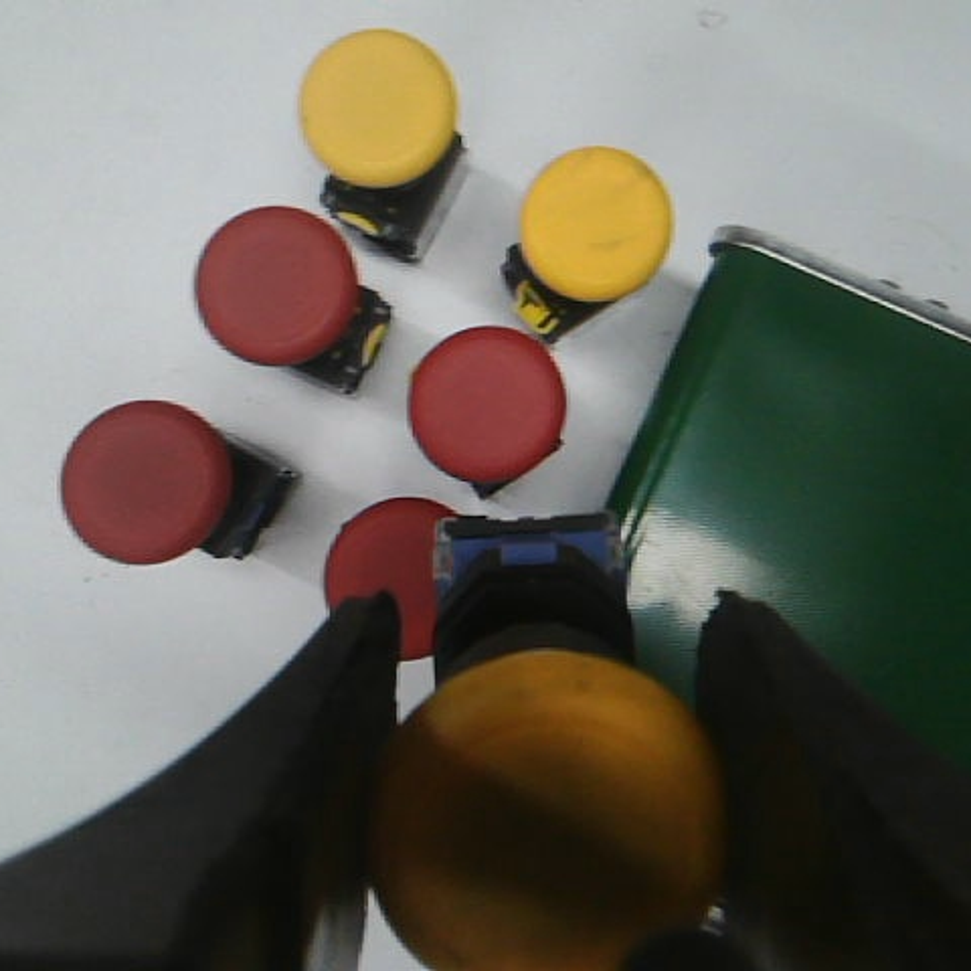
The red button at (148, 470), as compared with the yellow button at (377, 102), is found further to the left in the image.
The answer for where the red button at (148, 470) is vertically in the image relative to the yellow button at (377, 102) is down.
